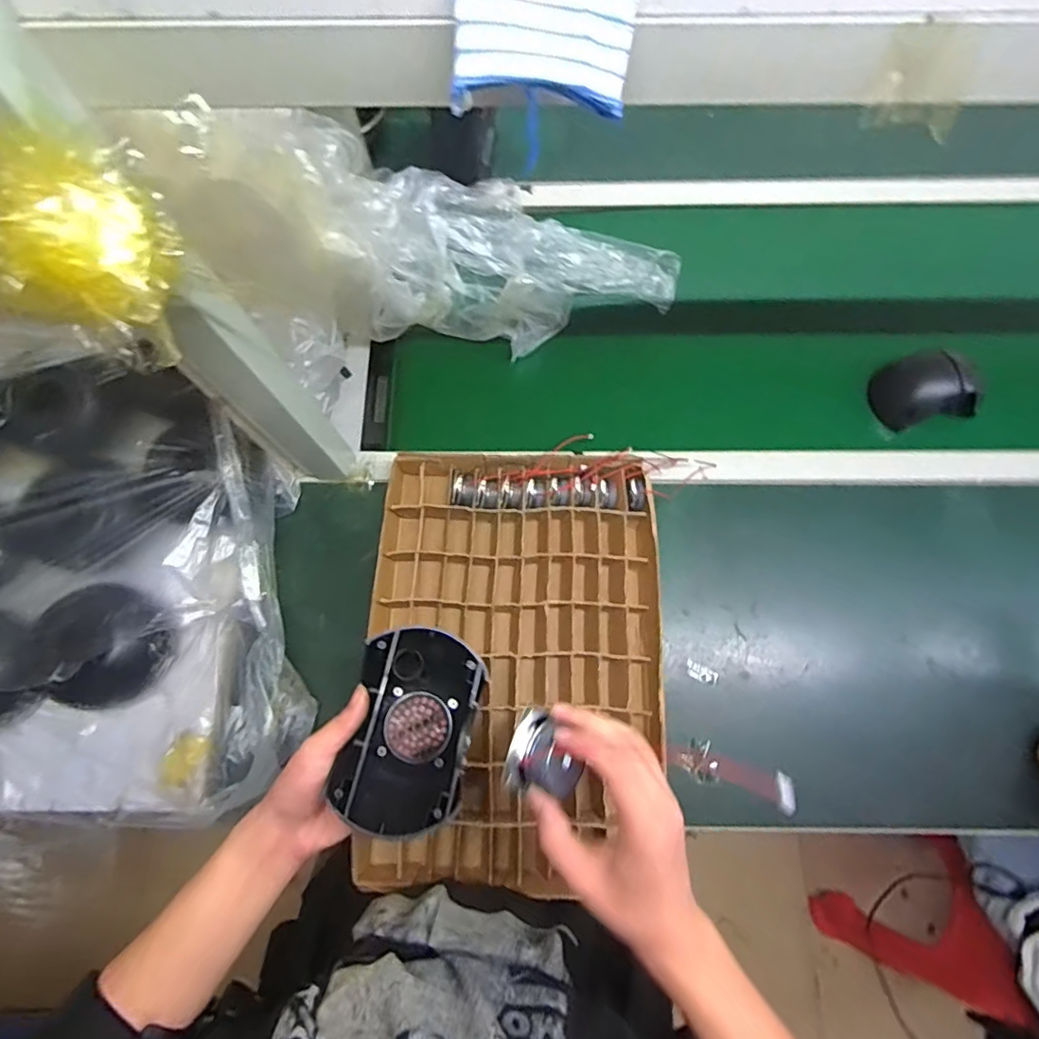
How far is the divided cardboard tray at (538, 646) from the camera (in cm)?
64.4
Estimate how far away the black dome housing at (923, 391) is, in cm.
68.7
